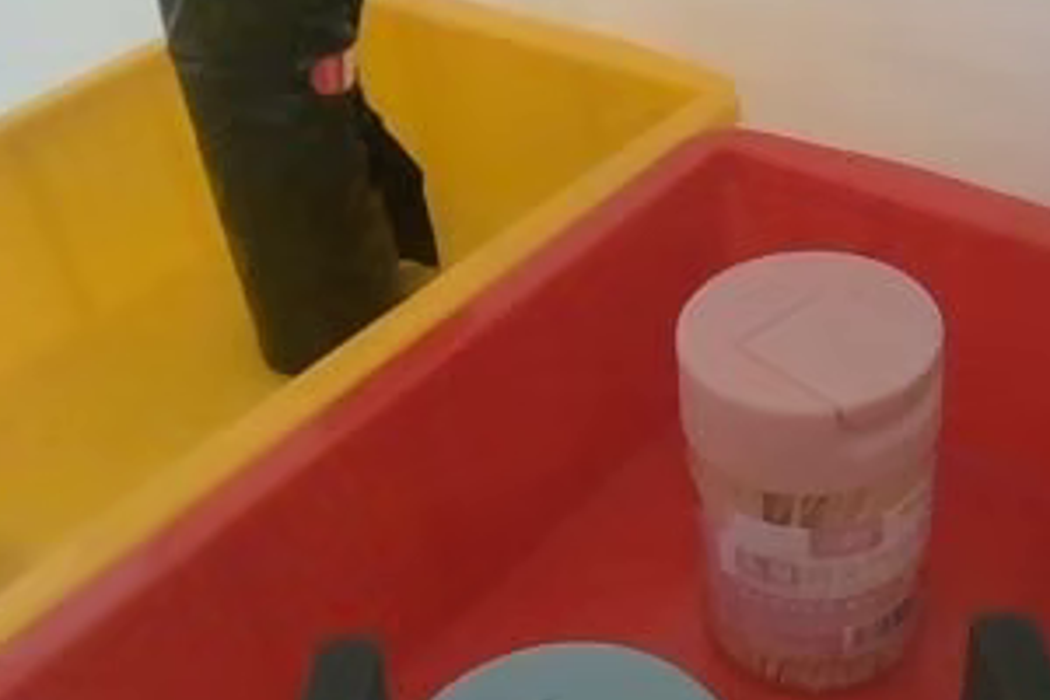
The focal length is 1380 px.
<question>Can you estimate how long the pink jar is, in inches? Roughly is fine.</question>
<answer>3 inches</answer>
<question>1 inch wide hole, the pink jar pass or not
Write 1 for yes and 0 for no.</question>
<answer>0</answer>
